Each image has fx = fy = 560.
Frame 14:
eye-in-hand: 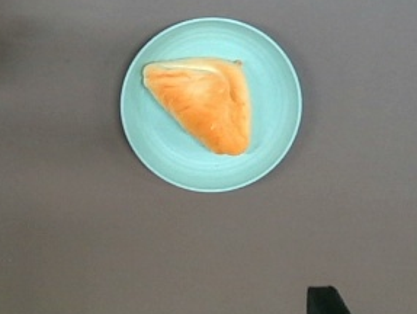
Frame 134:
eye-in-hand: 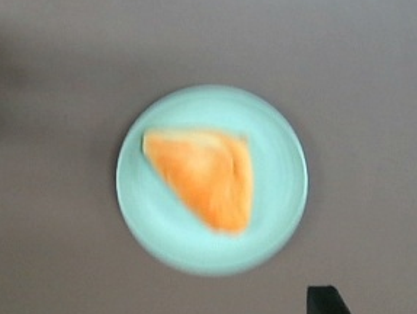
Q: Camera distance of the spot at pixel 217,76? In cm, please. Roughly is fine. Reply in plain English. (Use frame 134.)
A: In camera coordinates, the spot at pixel 217,76 has a depth of 58 centimetres.
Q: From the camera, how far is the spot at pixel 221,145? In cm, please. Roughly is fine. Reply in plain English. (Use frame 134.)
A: The distance from the camera to the spot at pixel 221,145 is 57 centimetres.
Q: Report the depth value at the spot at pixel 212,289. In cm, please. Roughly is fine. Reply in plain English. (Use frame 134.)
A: The spot at pixel 212,289 is at a depth of 65 centimetres.
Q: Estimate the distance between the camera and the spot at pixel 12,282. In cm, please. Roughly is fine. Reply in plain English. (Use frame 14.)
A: Looking through the camera, the spot at pixel 12,282 is about 71 centimetres away.
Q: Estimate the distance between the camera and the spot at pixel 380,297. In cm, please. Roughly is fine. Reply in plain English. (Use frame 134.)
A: By my estimate, the spot at pixel 380,297 is 65 centimetres from the camera.
